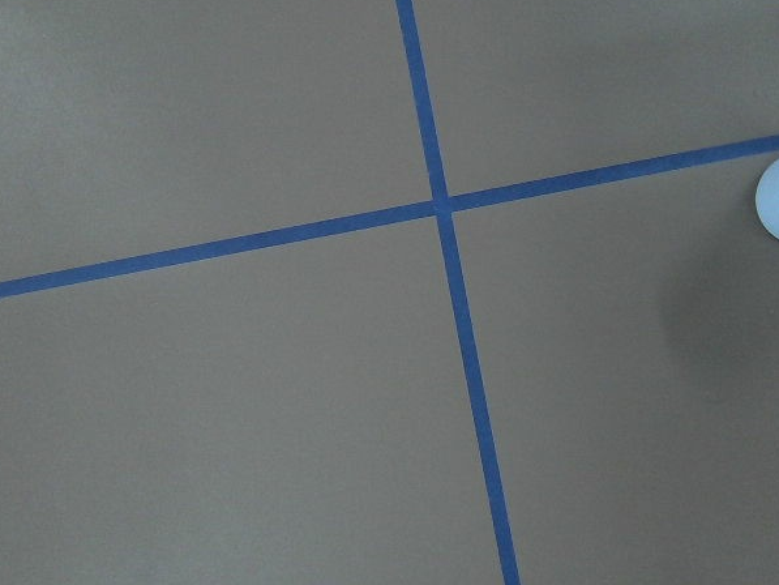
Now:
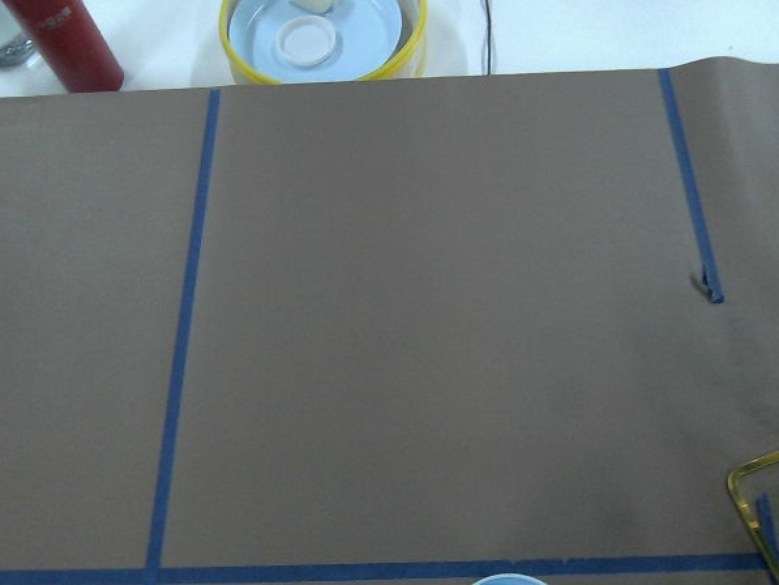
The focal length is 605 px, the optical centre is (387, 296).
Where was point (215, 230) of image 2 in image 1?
out of view
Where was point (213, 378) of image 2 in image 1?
out of view
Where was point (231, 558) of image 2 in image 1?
[520, 175]
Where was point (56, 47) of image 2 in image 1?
out of view
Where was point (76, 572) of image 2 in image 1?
[364, 216]
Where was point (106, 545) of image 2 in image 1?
[386, 186]
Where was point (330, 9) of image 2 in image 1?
out of view
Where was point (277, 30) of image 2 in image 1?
out of view
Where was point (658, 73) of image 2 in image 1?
out of view
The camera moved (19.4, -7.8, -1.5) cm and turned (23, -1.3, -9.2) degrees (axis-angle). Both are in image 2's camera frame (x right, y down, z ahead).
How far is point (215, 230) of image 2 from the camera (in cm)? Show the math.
Same point in image 1: out of view, so can't triangulate
Depth by eye ≈ 49.0 cm
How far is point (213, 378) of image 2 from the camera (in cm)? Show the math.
Same point in image 1: out of view, so can't triangulate
Depth by eye ≈ 44.3 cm
